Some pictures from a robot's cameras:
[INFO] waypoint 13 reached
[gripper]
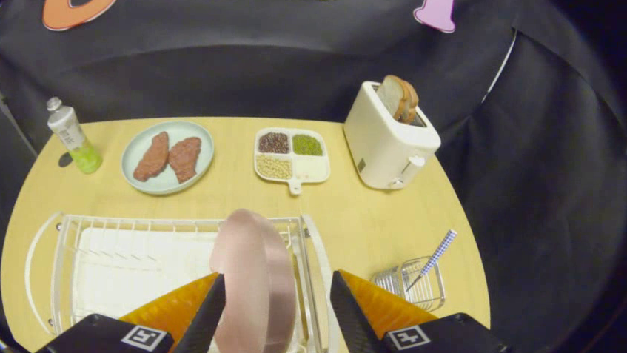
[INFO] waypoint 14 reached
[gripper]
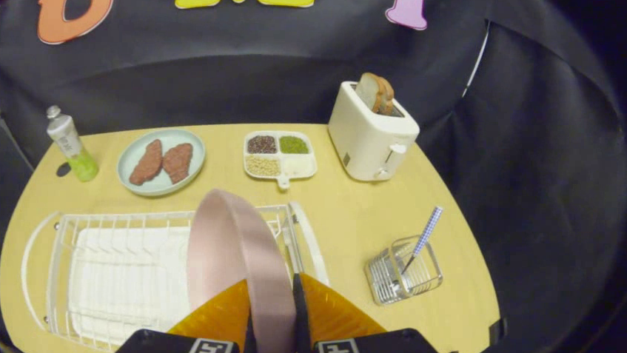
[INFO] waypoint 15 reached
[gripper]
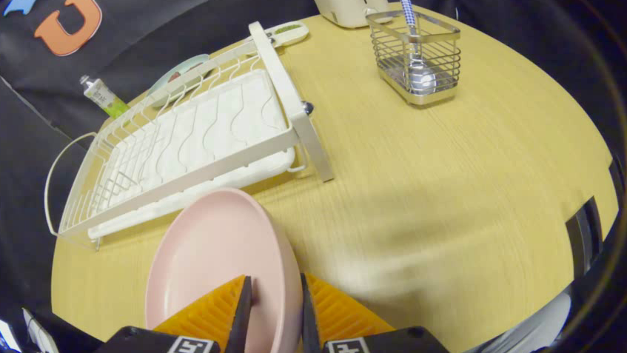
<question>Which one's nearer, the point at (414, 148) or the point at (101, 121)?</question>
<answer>the point at (414, 148)</answer>
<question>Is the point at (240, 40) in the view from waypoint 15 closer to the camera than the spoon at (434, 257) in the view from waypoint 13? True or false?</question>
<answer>false</answer>
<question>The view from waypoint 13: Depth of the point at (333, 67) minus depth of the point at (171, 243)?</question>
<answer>roughly 28.5 cm</answer>
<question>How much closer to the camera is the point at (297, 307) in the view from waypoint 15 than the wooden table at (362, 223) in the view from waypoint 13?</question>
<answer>37.0 cm</answer>
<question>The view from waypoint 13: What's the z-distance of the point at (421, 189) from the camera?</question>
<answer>roughly 58.8 cm</answer>
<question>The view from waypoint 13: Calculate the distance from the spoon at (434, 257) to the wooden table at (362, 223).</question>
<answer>roughly 19.6 cm</answer>
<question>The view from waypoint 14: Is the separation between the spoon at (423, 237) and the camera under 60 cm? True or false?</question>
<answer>true</answer>
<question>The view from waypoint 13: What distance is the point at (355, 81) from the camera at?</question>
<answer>roughly 66.2 cm</answer>
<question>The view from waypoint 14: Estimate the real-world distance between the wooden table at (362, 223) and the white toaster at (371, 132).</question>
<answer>roughly 20.8 cm</answer>
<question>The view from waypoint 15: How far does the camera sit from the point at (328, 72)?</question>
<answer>roughly 34.2 cm</answer>
